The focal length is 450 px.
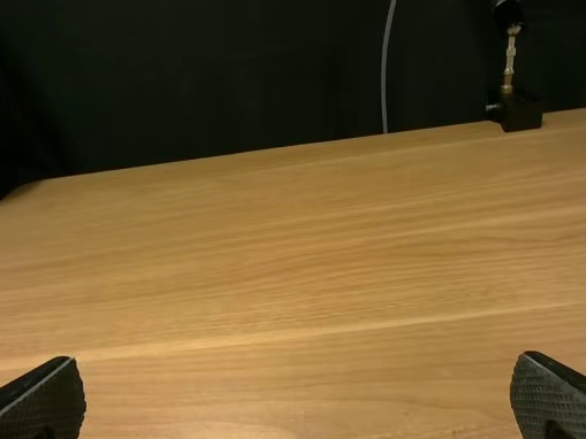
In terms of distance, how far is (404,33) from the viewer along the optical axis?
0.622 m

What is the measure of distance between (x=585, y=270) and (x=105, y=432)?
34.2 cm

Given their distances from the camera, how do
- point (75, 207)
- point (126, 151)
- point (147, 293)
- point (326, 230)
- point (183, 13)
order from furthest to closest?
1. point (126, 151)
2. point (183, 13)
3. point (75, 207)
4. point (326, 230)
5. point (147, 293)

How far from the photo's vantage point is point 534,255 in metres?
0.348

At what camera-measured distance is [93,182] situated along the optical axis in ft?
1.977

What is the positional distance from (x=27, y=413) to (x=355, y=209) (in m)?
0.396

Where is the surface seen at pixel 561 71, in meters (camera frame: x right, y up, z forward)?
(0.381, 0.210, 0.636)

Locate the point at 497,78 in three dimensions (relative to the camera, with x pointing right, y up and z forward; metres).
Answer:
(0.296, 0.204, 0.648)

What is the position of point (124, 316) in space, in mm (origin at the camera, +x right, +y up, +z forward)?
(-132, -77, 352)

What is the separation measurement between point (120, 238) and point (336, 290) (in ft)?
0.792

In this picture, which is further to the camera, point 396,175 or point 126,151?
point 126,151

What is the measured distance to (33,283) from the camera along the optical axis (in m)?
0.411

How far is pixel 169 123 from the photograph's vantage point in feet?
2.218

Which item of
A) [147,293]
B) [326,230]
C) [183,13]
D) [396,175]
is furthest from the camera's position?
[183,13]

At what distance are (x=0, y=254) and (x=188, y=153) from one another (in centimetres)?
30.8

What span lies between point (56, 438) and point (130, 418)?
22.3 centimetres

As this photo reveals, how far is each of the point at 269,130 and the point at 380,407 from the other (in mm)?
502

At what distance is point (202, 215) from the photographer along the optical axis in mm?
480

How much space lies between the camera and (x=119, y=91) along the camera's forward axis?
0.650 metres

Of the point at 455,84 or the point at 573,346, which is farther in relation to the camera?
the point at 455,84

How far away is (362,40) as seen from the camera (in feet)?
2.059

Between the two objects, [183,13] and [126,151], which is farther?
[126,151]

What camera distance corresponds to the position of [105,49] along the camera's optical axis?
0.622 metres
